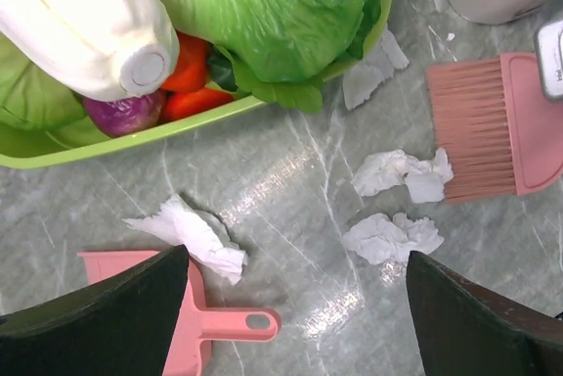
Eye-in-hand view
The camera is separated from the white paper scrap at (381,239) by 33.2 centimeters.
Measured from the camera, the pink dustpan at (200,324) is 34.6 centimeters away.
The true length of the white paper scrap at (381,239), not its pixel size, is 8.5 centimeters.
